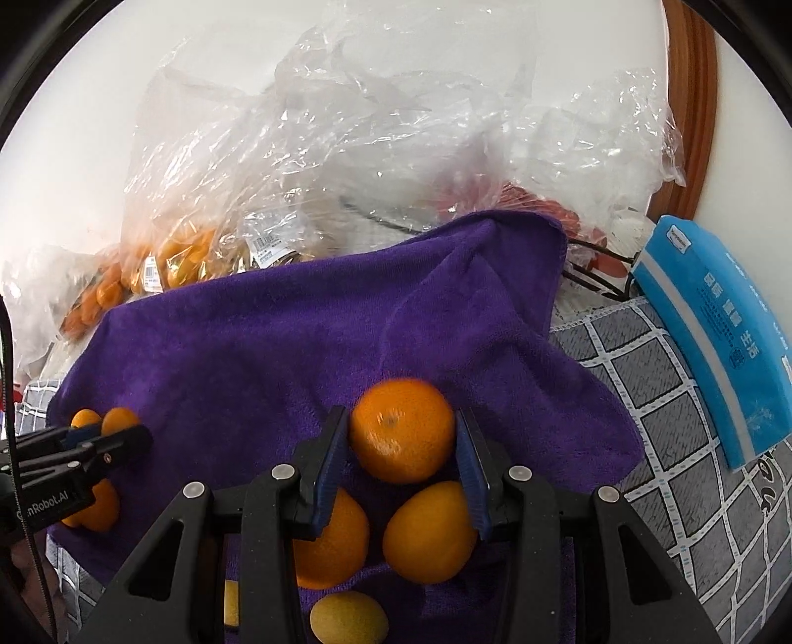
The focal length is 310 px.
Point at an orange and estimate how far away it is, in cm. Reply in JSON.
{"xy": [402, 421], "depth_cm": 10.1}
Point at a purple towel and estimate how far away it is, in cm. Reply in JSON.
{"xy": [235, 370], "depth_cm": 16.9}
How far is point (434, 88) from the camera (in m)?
0.12
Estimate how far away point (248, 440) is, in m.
0.14
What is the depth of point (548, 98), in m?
0.22
